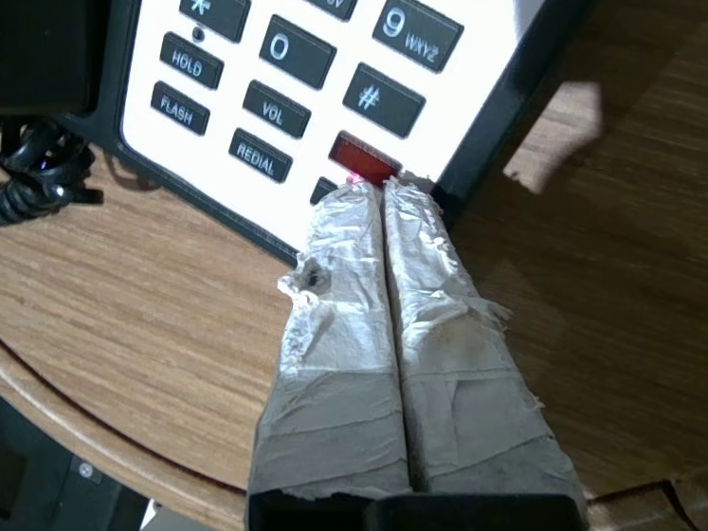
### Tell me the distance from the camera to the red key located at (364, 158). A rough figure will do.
Around 13 cm

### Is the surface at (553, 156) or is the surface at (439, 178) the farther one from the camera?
The surface at (553, 156)

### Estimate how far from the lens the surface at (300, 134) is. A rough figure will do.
Around 13 cm

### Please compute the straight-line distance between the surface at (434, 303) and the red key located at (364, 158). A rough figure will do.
Around 4 cm

